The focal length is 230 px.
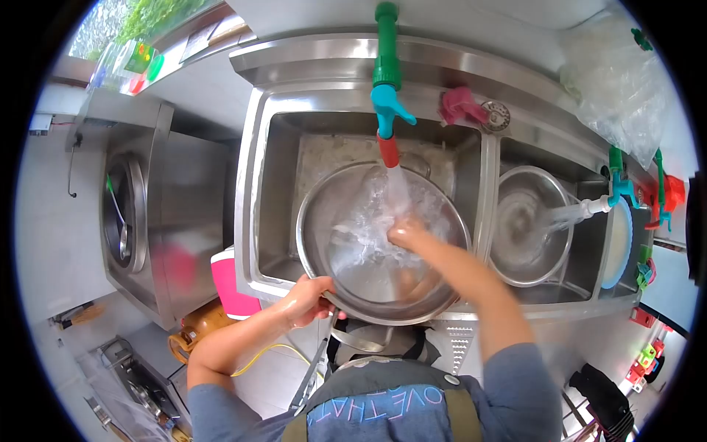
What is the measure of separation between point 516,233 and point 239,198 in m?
0.823

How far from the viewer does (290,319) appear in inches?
11.71

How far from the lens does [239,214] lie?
0.508m

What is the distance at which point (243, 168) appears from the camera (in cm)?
49.5

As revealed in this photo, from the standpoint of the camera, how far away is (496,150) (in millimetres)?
424

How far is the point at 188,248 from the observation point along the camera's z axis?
612 mm

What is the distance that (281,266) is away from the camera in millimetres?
541

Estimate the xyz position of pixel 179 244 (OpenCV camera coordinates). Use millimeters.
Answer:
(-638, 60, 612)

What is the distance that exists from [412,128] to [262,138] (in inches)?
16.15

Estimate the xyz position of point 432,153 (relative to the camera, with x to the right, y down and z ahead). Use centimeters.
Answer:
(21.6, -22.1, 61.9)

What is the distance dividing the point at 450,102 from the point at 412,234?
295 mm

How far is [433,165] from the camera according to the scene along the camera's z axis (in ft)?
2.041

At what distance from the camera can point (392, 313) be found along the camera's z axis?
39.8cm

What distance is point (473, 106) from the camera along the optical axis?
38.7 cm

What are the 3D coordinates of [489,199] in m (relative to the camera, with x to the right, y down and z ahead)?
(0.291, -0.064, 0.444)
